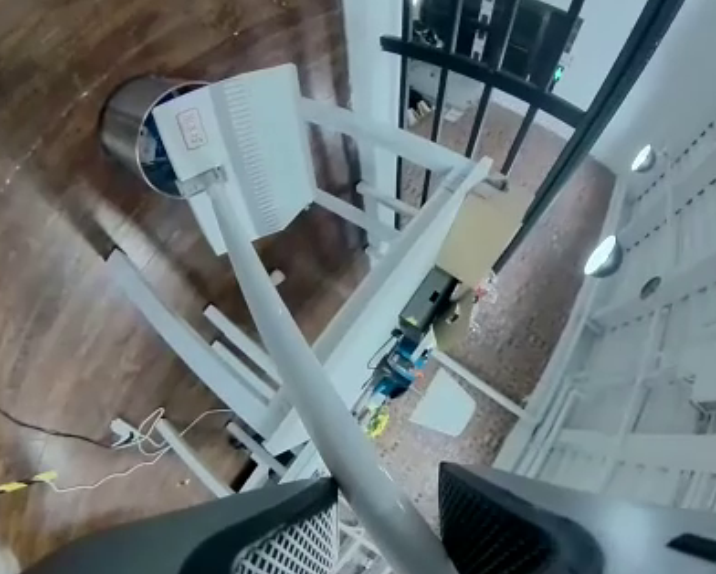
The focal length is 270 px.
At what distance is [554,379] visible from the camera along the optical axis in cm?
292.3

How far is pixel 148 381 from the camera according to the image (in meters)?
1.02

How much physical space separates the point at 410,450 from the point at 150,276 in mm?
3221

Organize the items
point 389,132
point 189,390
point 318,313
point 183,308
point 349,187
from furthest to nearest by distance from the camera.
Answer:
point 318,313 → point 349,187 → point 189,390 → point 183,308 → point 389,132

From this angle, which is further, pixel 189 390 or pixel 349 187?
pixel 349 187

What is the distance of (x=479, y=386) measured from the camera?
10.013 feet

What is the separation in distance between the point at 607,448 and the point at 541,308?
2.28m

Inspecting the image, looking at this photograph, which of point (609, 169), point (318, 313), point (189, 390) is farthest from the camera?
point (609, 169)

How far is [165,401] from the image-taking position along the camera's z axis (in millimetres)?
1158

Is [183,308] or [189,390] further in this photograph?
[189,390]

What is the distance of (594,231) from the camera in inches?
151.44

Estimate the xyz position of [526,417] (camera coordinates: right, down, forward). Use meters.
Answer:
(2.083, 1.584, 2.776)

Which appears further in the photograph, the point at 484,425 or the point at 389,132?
the point at 484,425

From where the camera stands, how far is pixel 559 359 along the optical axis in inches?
120.44

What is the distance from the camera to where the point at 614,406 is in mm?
2020

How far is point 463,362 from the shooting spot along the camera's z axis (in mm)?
3311

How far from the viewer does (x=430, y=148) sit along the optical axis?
0.68 m

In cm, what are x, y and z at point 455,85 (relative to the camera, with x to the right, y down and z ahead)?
(186.4, -423.5, 495.0)

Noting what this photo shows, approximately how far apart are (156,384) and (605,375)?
12.557 ft

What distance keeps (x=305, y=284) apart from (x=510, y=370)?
2959 mm

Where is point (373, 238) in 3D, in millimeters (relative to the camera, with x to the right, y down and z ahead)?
(117, -379, 2159)

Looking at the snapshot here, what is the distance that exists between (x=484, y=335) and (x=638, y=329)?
6.626 ft
